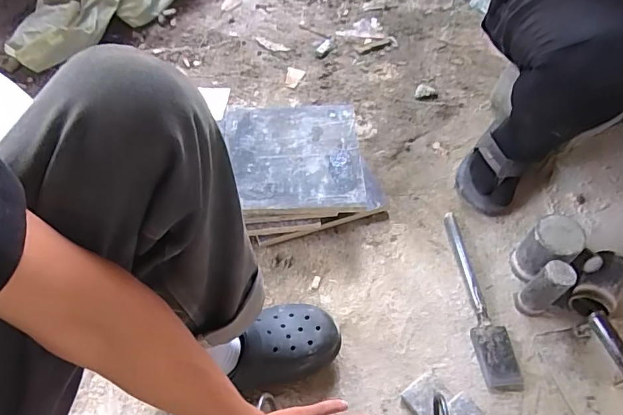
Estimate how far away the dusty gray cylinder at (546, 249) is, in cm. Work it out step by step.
Endpoints: (509, 263), (583, 229)
Actual size ≈ 13.4 cm
Size in pixels = √((583 − 509)² + (263 − 229)²) = 81 px
Focal length ≈ 470 px
Depth = focal length × actual size ÷ size in pixels = 470 × 13.4 ÷ 81 = 77.8 cm
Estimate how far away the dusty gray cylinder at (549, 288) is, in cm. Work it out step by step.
Endpoints: (521, 312), (570, 265)
Actual size ≈ 10.8 cm
Size in pixels = √((570 − 521)² + (312 − 265)²) = 68 px
Depth = focal length × actual size ÷ size in pixels = 470 × 10.8 ÷ 68 = 74.6 cm
